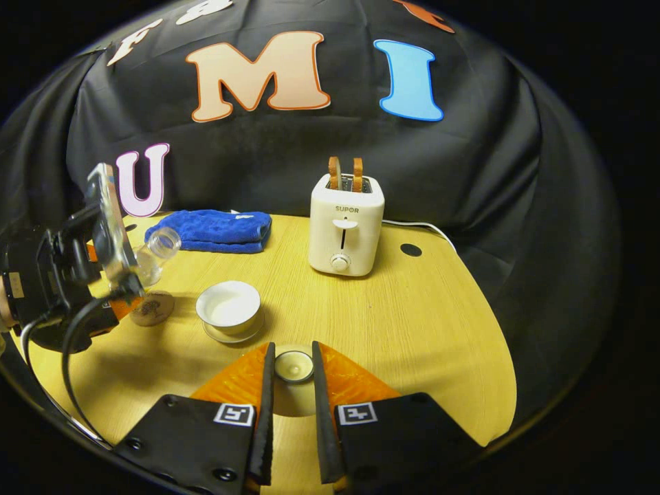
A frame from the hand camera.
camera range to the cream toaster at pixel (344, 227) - 337 millimetres.
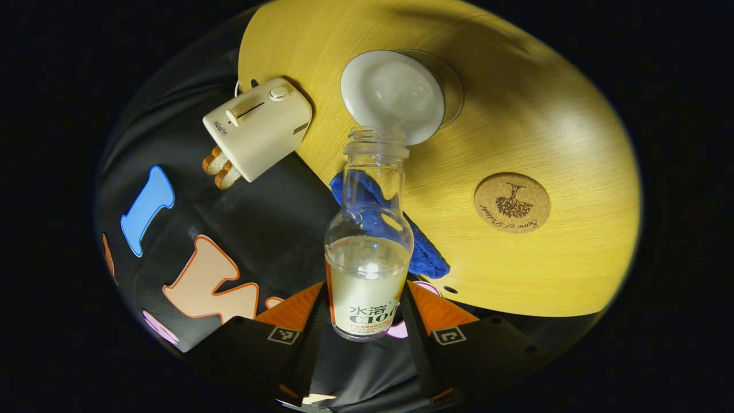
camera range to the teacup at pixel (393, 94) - 121 millimetres.
